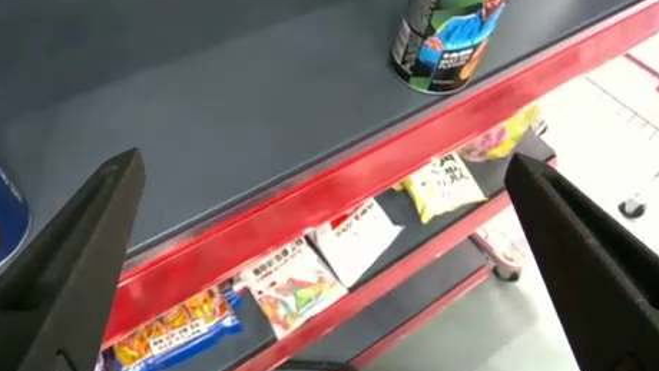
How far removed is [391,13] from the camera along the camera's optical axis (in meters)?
0.424

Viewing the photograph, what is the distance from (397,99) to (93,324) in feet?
0.997

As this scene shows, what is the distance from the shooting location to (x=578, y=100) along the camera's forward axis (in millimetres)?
898

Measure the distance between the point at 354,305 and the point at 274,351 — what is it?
14.5 centimetres

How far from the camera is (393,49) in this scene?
0.374m

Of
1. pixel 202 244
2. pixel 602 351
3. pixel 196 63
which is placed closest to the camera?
pixel 602 351

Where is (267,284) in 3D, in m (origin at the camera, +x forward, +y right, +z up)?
(0.666, -0.090, -0.142)

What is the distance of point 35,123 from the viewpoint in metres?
0.309

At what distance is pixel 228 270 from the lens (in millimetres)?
301

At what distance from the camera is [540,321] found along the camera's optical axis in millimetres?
1359

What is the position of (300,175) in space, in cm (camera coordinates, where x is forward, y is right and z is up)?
(31.1, -2.0, 0.6)

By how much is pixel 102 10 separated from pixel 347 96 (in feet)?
0.731

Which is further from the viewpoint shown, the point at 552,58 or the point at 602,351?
the point at 552,58

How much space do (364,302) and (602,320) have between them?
665mm

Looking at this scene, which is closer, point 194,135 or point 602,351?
point 602,351

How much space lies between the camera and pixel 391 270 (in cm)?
75.4

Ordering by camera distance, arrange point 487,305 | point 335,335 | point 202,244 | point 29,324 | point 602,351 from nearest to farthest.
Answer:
point 29,324 → point 602,351 → point 202,244 → point 335,335 → point 487,305

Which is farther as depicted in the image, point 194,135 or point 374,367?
point 374,367

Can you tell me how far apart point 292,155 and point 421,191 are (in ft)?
1.691

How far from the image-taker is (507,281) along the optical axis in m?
1.383

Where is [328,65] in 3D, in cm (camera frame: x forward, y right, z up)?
(37.6, -0.1, 9.5)

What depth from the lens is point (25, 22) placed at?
0.366 m

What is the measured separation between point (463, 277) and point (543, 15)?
2.884ft
